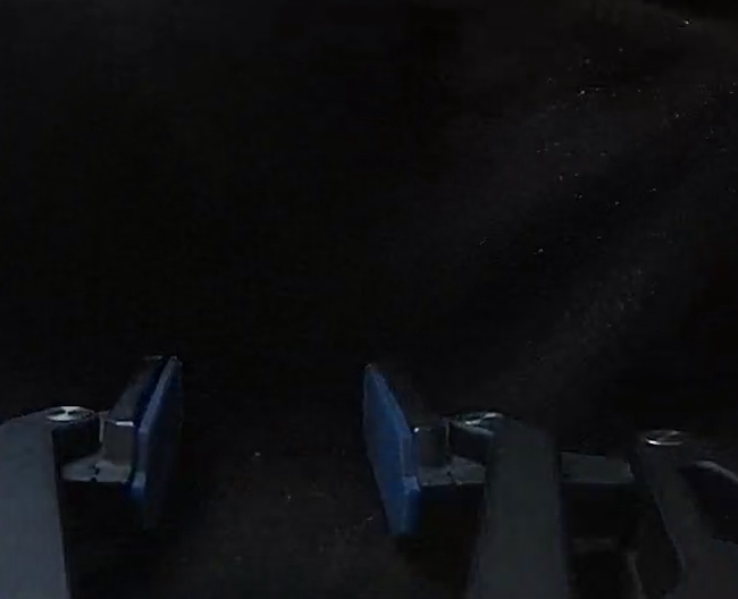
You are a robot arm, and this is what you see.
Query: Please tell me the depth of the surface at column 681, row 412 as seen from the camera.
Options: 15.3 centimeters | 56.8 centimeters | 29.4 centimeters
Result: 15.3 centimeters
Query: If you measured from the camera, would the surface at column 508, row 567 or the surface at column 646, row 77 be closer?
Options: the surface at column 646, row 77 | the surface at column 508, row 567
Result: the surface at column 508, row 567
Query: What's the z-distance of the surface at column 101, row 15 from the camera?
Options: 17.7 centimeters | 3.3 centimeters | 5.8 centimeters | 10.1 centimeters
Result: 17.7 centimeters
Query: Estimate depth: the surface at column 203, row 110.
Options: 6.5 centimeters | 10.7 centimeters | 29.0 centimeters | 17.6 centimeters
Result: 17.6 centimeters
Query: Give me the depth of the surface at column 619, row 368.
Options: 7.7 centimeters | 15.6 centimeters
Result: 15.6 centimeters
